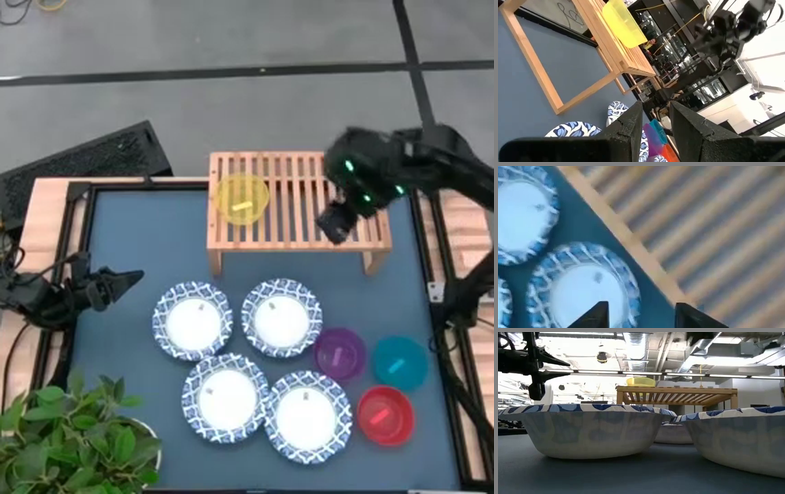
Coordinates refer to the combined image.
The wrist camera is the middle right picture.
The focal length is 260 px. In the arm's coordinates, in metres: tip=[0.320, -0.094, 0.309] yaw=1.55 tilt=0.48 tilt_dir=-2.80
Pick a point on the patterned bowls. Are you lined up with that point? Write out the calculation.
Patterned bowls: pixel (583, 293)
Going straight down, the gripper lands at: (659, 297)
Offset right in the picture ≈ -0.127 m
Offset up in the picture ≈ 0.006 m
Picture right, in the arm's axes = (cos(yaw), sin(yaw)) = (cos(1.55), sin(1.55)) = (0.021, 1.000)
Picture up, in the arm's axes = (-sin(yaw), cos(yaw)) = (-1.000, 0.021)
Move = offset right × picture right + offset up × picture up = -0.127 × (0.021, 1.000) + 0.006 × (-1.000, 0.021) = (-0.009, -0.127) m
Goal = tip + move = (0.320, -0.094) + (-0.009, -0.127) = (0.311, -0.221) m
Length of the move = √((-0.009)² + (-0.127)²) = 0.127 m
Lined up (within 0.02 m)? 0.127 ≥ 0.02, so no
